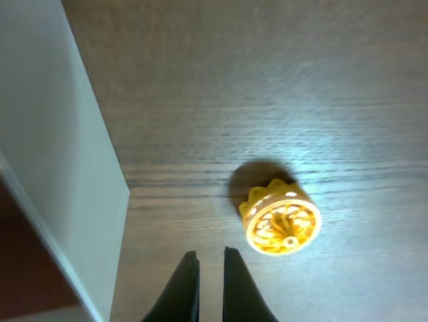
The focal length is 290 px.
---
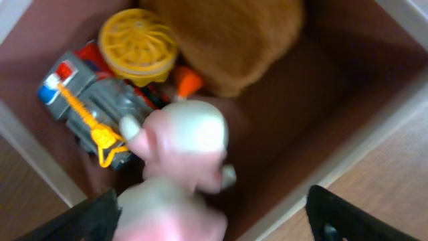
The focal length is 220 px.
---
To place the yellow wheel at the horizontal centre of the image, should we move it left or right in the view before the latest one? left
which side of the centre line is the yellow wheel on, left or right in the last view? left
